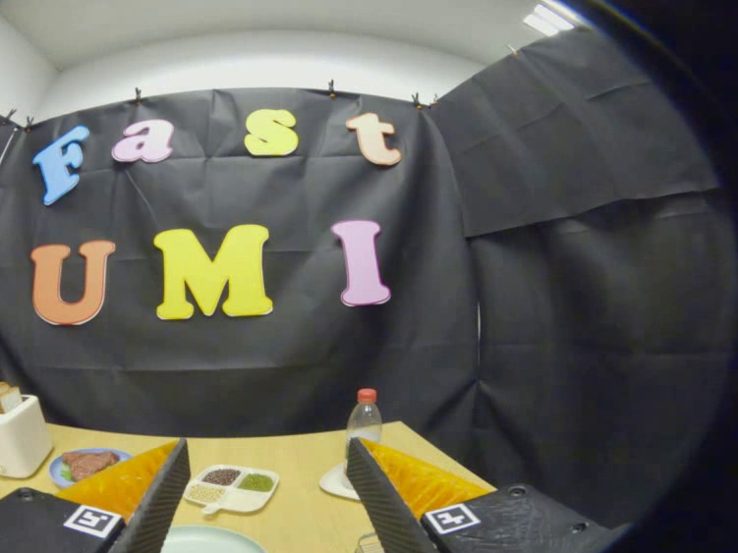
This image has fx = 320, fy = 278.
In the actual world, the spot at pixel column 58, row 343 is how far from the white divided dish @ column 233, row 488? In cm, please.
Looks like 75.1 centimeters.
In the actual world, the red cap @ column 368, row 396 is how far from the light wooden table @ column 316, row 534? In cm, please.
Looks like 28.4 centimeters.
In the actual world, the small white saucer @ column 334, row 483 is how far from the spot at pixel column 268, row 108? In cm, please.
Looks like 131.3 centimeters.
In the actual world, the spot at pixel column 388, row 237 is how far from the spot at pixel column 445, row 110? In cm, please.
Looks like 74.1 centimeters.
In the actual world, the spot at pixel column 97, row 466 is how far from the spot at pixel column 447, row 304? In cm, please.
Looks like 109.8 centimeters.
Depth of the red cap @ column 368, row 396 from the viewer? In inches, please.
That's 19.7 inches.
